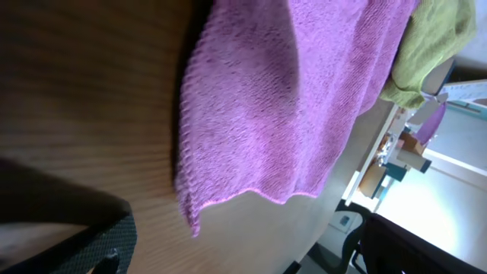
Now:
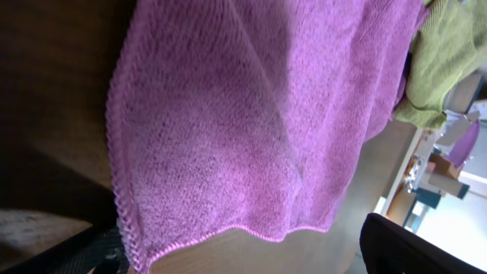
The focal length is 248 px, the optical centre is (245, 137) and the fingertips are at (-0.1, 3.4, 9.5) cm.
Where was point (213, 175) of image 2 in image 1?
[244, 143]
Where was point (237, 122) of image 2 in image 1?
[271, 97]
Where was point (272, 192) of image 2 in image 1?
[287, 160]
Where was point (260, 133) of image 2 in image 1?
[288, 107]
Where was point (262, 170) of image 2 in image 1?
[283, 139]
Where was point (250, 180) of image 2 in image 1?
[270, 148]
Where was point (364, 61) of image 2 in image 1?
[365, 43]
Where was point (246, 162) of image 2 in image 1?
[271, 132]
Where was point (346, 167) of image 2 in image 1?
[339, 140]
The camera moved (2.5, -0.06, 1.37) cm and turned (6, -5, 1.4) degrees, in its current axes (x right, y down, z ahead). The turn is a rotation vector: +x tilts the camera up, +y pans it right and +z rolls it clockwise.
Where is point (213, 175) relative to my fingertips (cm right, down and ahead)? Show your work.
Same point in image 1: (244, 143)
Lens distortion: small
Corrected for the turn = (244, 143) rotated by (-6, 5, -1.4) degrees = (266, 169)
Parallax in x = 266 − 213 = 53 px
Pixels from centre = 266 − 245 = 21 px
Depth = (focal length × move right − pixels from centre × move ahead) / parallax = (248 × 2.5 − 21 × 1.37) / 53 = (620 − 28.77) / 53 = 591.23 / 53 = 11.2 cm
Right of the camera = (x − centre x) × depth / focal length = (213 − 245) × 11.2 / 248 = -1.4 cm
Down from the camera = (y − centre y) × depth / focal length = (175 − 137) × 11.2 / 248 = 1.7 cm
Offset = (right, down, depth) − fingertips = (-1.4, 1.7, 11.2) − (-0.1, 3.4, 9.5) = (-1.3, -1.7, 1.7) cm
Between the fingers? no
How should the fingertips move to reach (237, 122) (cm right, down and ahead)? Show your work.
Same point in image 1: (271, 97)
Lens distortion: small
Corrected for the turn = (271, 97) rotated by (-6, 5, -1.4) degrees = (292, 122)
Parallax in x = 292 − 237 = 55 px
Pixels from centre = 292 − 245 = 47 px
Depth = (focal length × move right − pixels from centre × move ahead) / parallax = (248 × 2.5 − 47 × 1.37) / 55 = (620 − 64.39) / 55 = 555.61 / 55 = 10.1 cm
Right of the camera = (x − centre x) × depth / focal length = (237 − 245) × 10.1 / 248 = -0.3 cm
Down from the camera = (y − centre y) × depth / focal length = (122 − 137) × 10.1 / 248 = -0.6 cm
Offset = (right, down, depth) − fingertips = (-0.3, -0.6, 10.1) − (-0.1, 3.4, 9.5) = (-0.2, -4.0, 0.6) cm
Between the fingers? no
